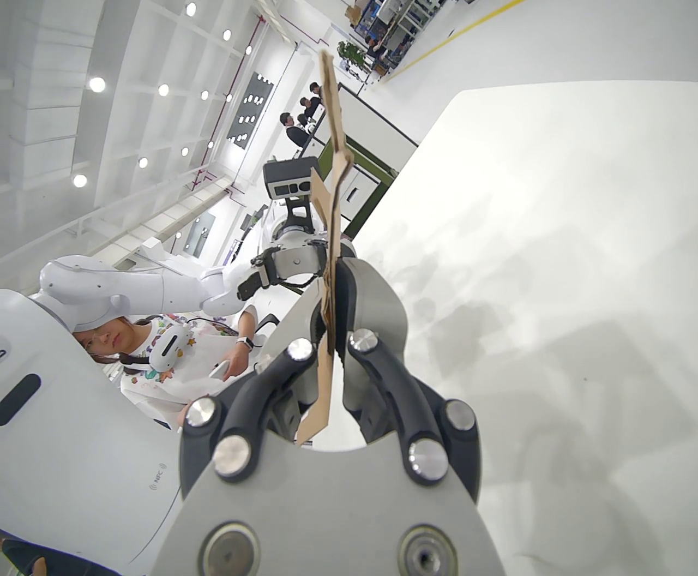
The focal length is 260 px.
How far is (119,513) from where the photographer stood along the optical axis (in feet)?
1.054

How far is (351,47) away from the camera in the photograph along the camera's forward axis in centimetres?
486.9

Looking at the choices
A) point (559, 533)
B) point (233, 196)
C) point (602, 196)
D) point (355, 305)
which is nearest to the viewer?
point (355, 305)

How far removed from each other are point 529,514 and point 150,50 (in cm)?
632.3

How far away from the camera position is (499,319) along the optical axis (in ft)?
0.755

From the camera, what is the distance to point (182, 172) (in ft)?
20.034

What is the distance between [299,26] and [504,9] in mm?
5443

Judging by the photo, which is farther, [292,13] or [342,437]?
[292,13]

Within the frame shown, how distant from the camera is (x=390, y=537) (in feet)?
0.151

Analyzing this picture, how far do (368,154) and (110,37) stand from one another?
5.335 meters

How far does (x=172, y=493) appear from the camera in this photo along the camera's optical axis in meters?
0.374

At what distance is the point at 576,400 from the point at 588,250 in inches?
4.40

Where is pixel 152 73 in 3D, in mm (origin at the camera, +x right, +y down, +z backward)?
(-3258, -3487, -4181)

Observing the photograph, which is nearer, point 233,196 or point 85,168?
point 85,168

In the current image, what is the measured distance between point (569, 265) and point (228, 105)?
7.825 m

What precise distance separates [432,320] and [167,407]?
3.059ft

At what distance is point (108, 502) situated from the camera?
318mm

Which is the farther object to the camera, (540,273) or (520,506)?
(540,273)

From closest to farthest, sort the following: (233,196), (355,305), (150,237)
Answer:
1. (355,305)
2. (150,237)
3. (233,196)

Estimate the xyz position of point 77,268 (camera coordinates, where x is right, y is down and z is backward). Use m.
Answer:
(-0.490, -0.010, -0.451)

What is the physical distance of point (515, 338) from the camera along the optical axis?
0.209 meters

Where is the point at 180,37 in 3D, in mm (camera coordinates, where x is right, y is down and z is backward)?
(-2852, -4204, -4243)

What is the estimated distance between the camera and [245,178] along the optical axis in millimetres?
6439
